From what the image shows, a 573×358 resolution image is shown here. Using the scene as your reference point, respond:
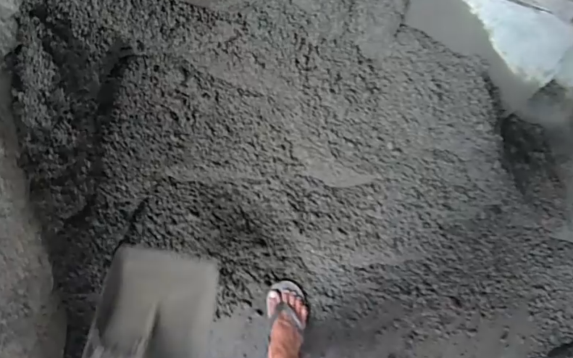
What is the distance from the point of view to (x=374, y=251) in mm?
1115

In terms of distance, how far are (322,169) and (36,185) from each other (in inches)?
25.28

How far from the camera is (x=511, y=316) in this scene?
130.1 cm

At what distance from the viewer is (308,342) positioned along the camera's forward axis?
1206 millimetres

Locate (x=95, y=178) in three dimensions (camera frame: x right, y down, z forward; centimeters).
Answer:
(-42.6, -0.7, 94.2)

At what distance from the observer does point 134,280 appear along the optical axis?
856 millimetres

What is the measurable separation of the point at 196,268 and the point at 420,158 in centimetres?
60.0

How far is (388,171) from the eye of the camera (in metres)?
1.068

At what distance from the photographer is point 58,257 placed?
2.956ft

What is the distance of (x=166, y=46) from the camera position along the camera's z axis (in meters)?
0.925

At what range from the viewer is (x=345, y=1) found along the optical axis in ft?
2.714

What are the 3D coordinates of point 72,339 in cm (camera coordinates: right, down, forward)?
(-56.4, 42.9, 104.1)

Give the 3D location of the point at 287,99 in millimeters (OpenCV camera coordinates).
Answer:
(9, -172, 968)

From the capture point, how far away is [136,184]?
1.002 metres
